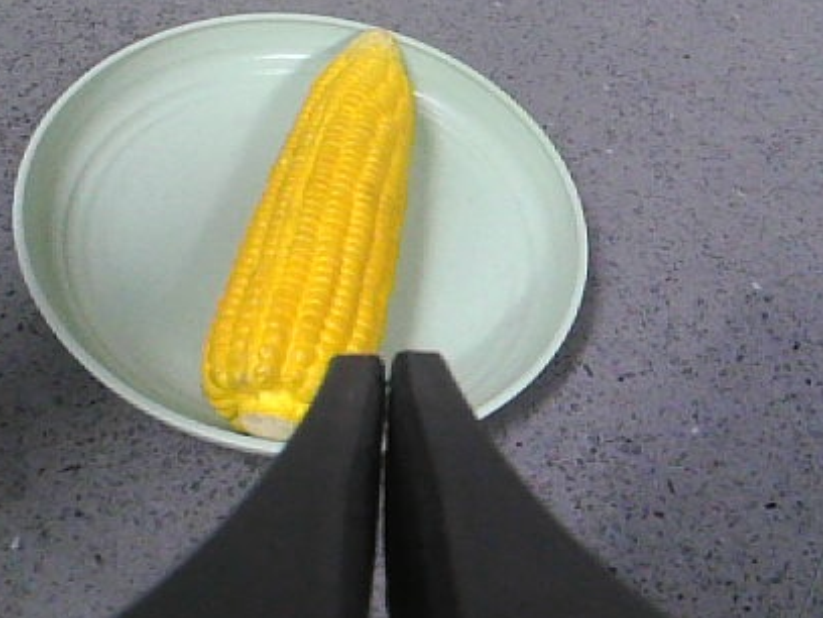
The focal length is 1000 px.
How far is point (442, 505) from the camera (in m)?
0.087
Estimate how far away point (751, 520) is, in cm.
32.6
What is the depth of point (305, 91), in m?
0.410
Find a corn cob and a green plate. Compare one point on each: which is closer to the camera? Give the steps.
Corn cob: at (307, 289), depth ≈ 29.7 cm
Green plate: at (146, 160), depth ≈ 37.3 cm
Comparison: 29.7 < 37.3
Answer: corn cob
